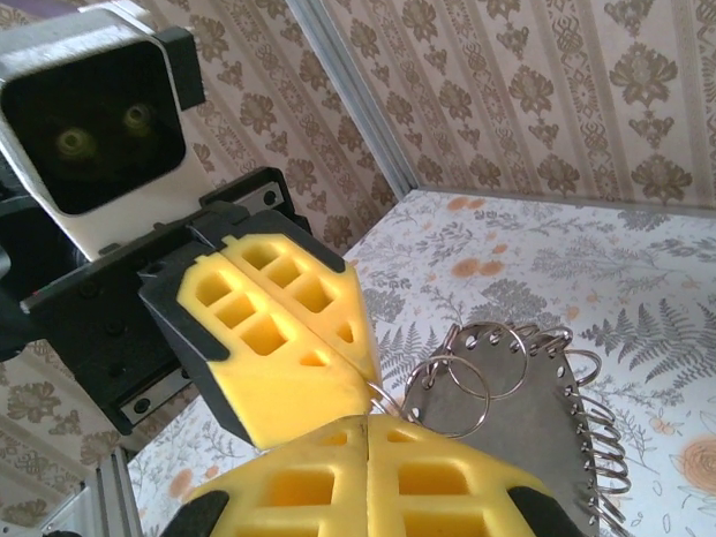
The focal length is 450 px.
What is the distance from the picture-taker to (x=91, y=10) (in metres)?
0.124

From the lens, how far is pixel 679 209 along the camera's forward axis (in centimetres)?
53.5

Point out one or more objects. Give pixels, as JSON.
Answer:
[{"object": "round dull-metal plate", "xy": [529, 433]}]

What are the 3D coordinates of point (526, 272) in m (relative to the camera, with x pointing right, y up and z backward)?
(0.217, -0.005, -0.578)

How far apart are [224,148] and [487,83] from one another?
0.434 m

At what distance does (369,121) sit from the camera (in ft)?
2.886

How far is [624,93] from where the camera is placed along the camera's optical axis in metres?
0.508

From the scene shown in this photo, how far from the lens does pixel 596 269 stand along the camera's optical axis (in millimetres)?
524

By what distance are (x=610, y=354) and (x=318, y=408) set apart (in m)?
0.414

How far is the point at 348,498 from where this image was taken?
6.2 centimetres

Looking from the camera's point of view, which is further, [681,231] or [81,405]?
[81,405]

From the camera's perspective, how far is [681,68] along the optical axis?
448 mm

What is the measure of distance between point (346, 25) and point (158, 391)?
0.759 meters

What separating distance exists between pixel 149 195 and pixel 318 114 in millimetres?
746

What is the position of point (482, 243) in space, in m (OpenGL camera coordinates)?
(0.186, 0.037, -0.670)

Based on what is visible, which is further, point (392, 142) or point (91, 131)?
point (392, 142)

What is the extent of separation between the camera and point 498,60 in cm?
60.0

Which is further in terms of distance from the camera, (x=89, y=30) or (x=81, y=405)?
(x=81, y=405)
